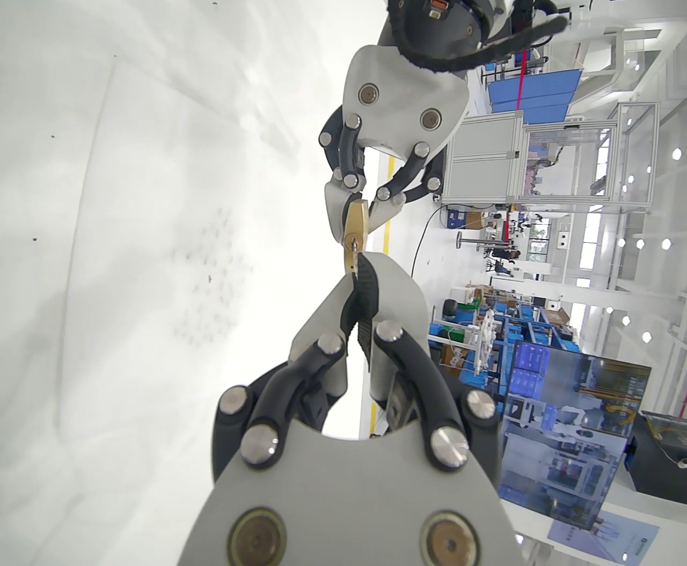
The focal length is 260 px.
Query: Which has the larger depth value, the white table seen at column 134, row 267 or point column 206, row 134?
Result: point column 206, row 134
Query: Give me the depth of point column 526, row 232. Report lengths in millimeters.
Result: about 5714 mm
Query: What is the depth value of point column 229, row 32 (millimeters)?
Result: about 248 mm
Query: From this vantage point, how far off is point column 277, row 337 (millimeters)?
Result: about 359 mm
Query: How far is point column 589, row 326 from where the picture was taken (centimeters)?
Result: about 518.2 cm
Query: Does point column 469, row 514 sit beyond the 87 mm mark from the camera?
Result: no
